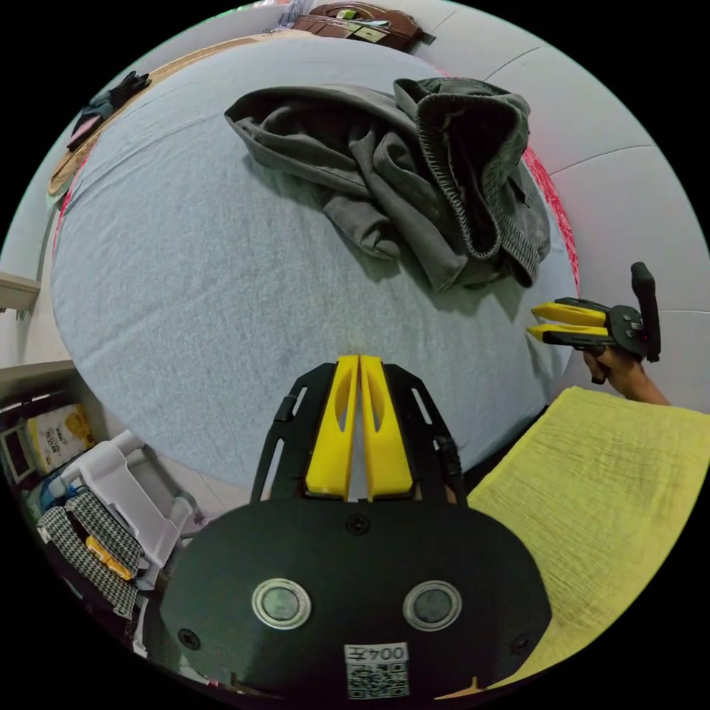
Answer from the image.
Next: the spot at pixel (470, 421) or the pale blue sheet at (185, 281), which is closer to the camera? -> It looks like the pale blue sheet at (185, 281) is nearer.
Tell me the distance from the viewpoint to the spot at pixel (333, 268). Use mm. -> I'd estimate 176 mm.
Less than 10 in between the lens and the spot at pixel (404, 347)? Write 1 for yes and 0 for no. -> 1
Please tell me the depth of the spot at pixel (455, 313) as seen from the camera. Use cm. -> The camera is 22.2 cm from the spot at pixel (455, 313).
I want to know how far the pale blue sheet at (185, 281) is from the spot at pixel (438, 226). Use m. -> About 0.231 m apart.
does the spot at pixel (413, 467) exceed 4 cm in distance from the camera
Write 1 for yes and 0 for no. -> 1
